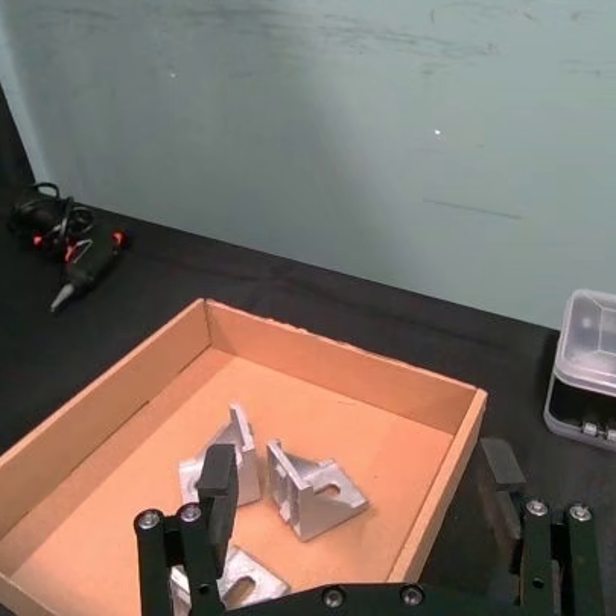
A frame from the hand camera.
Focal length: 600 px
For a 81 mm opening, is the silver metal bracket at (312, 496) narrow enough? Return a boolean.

True

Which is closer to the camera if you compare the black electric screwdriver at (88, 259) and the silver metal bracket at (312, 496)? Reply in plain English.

For the black electric screwdriver at (88, 259) versus the silver metal bracket at (312, 496), closer to the camera is the silver metal bracket.

